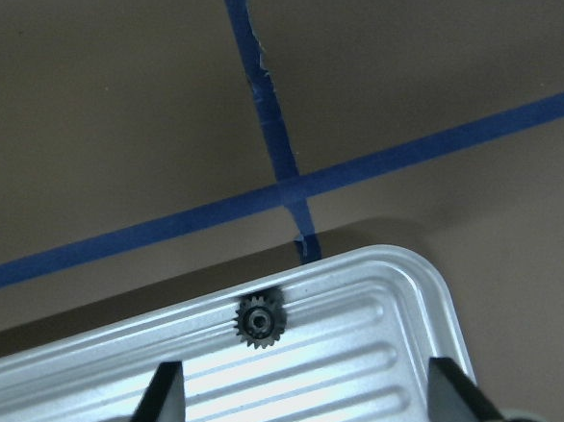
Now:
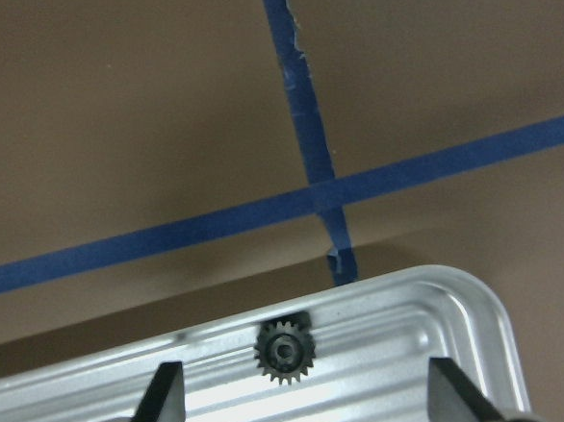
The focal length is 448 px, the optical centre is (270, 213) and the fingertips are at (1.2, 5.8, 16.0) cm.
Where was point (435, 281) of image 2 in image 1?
[387, 259]
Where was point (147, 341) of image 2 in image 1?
[145, 316]
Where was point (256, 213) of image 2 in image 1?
[233, 207]
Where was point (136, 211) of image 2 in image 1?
[133, 209]
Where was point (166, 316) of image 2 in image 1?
[161, 295]
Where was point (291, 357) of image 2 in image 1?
[265, 326]
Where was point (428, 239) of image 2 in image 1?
[381, 224]
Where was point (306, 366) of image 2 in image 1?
[278, 333]
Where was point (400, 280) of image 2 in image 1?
[356, 258]
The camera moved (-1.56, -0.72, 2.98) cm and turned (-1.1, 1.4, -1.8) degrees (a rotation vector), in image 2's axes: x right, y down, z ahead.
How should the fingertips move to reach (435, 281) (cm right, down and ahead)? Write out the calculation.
Same point in image 1: (387, 259)
Lens distortion: small
Corrected for the turn = (387, 259) rotated by (1.1, -1.4, 1.8) degrees = (374, 254)
Disparity in x = 374 - 435 = -61 px
Pixels from centre = 374 - 270 = 104 px
Depth = (focal length * move right - pixels from centre * move ahead) / disparity = (448 * (-1.56) - 104 * 2.98) / (-61) = (-698.88 - 309.92) / (-61) = -1008.8 / (-61) = 16.5 cm
Right of the camera = (x - centre x) * depth / focal length = (435 - 270) * 16.5 / 448 = 6.1 cm
Down from the camera = (y - centre y) * depth / focal length = (281 - 213) * 16.5 / 448 = 2.5 cm
From the fingertips = (right, down, depth) - fingertips = (6.1, 2.5, 16.5) - (1.2, 5.8, 16.0) = (4.9, -3.3, 0.5) cm
Between the fingers? no
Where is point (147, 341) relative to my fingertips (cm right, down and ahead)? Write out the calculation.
Same point in image 1: (145, 316)
Lens distortion: small
Corrected for the turn = (145, 316) rotated by (1.1, -1.4, 1.8) degrees = (131, 304)
Disparity in y = 304 - 341 = -37 px
Pixels from centre = 304 - 213 = 91 px
Depth = (focal length * move down - pixels from centre * move ahead) / disparity = (448 * (-0.72) - 91 * 2.98) / (-37) = (-322.56 - 271.18) / (-37) = -593.74 / (-37) = 16.0 cm
Right of the camera = (x - centre x) * depth / focal length = (147 - 270) * 16.0 / 448 = -4.4 cm
Down from the camera = (y - centre y) * depth / focal length = (341 - 213) * 16.0 / 448 = 4.6 cm
From the fingertips = (right, down, depth) - fingertips = (-4.4, 4.6, 16.0) - (1.2, 5.8, 16.0) = (-5.6, -1.2, 0.0) cm
Between the fingers? no
